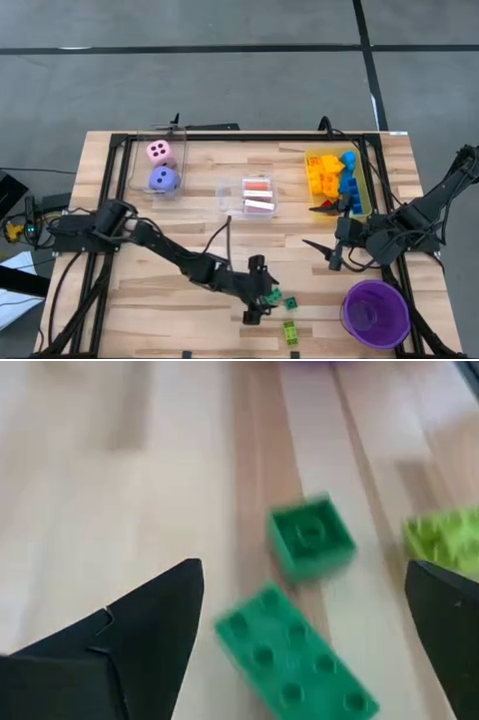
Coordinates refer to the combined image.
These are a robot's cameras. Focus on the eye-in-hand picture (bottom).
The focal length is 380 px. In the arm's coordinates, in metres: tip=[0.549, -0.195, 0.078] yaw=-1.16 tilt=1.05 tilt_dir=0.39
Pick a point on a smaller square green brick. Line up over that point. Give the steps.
Smaller square green brick: at (309, 536)
Spot straight below the gripper: (296, 643)
Gap right in the image ≈ 0.008 m
Gap up in the image ≈ 0.050 m
Image right, in the arm's axes = (cos(yaw), sin(yaw)) = (cos(-1.16), sin(-1.16)) = (0.399, -0.917)
Image up, in the arm's axes = (-sin(yaw), cos(yaw)) = (0.917, 0.399)
Move = gap right * image right + gap up * image up = 0.008 * (0.399, -0.917) + 0.050 * (0.917, 0.399) = (0.049, 0.013) m
New position = tip + move = (0.549, -0.195) + (0.049, 0.013) = (0.598, -0.182) m
Distance to move = sqrt(0.049^2 + 0.013^2) = 0.051 m
Lined up before moving (within 0.02 m)? 0.051 >= 0.02, so no
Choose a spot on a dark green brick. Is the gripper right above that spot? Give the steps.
Dark green brick: at (293, 657)
Spot straight below the gripper: (296, 643)
Gap right in the image ≈ -0.001 m
Gap up in the image ≈ -0.006 m
Image right, in the arm's axes = (cos(yaw), sin(yaw)) = (cos(-1.16), sin(-1.16)) = (0.399, -0.917)
Image up, in the arm's axes = (-sin(yaw), cos(yaw)) = (0.917, 0.399)
Move = gap right * image right + gap up * image up = -0.001 * (0.399, -0.917) + (-0.006) * (0.917, 0.399) = (-0.006, -0.001) m
New position = tip + move = (0.549, -0.195) + (-0.006, -0.001) = (0.543, -0.196) m
Distance to move = sqrt((-0.006)^2 + (-0.001)^2) = 0.006 m
Lined up (within 0.02 m)? 0.006 < 0.02, so yes
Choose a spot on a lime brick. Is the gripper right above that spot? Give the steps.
Lime brick: at (473, 533)
Spot straight below the gripper: (296, 643)
Gap right in the image ≈ 0.088 m
Gap up in the image ≈ 0.055 m
Image right, in the arm's axes = (cos(yaw), sin(yaw)) = (cos(-1.16), sin(-1.16)) = (0.399, -0.917)
Image up, in the arm's axes = (-sin(yaw), cos(yaw)) = (0.917, 0.399)
Move = gap right * image right + gap up * image up = 0.088 * (0.399, -0.917) + 0.055 * (0.917, 0.399) = (0.086, -0.059) m
New position = tip + move = (0.549, -0.195) + (0.086, -0.059) = (0.635, -0.254) m
Distance to move = sqrt(0.086^2 + (-0.059)^2) = 0.104 m
Lined up (within 0.02 m)? 0.104 >= 0.02, so no
